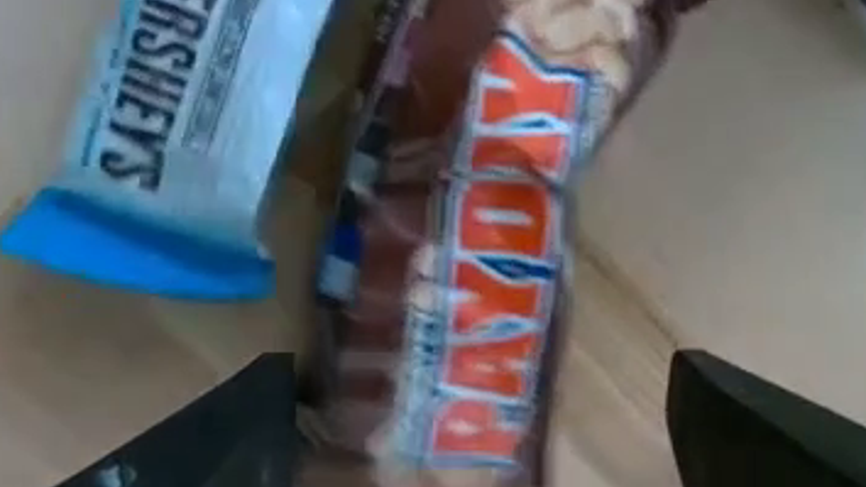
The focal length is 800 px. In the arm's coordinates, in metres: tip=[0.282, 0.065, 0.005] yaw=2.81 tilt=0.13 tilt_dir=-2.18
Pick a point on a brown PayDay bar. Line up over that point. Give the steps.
Brown PayDay bar: at (470, 265)
Where the gripper would land: (507, 396)
Offset right in the image ≈ -0.006 m
Offset up in the image ≈ 0.020 m
Image right, in the arm's axes = (cos(yaw), sin(yaw)) = (cos(2.81), sin(2.81)) = (-0.946, 0.326)
Image up, in the arm's axes = (-sin(yaw), cos(yaw)) = (-0.326, -0.946)
Move = offset right * image right + offset up * image up = -0.006 * (-0.946, 0.326) + 0.020 * (-0.326, -0.946) = (-0.001, -0.021) m
Goal = tip + move = (0.282, 0.065) + (-0.001, -0.021) = (0.281, 0.044) m
Distance to move = sqrt((-0.001)^2 + (-0.021)^2) = 0.021 m
Lined up before moving (within 0.02 m)? 0.021 >= 0.02, so no
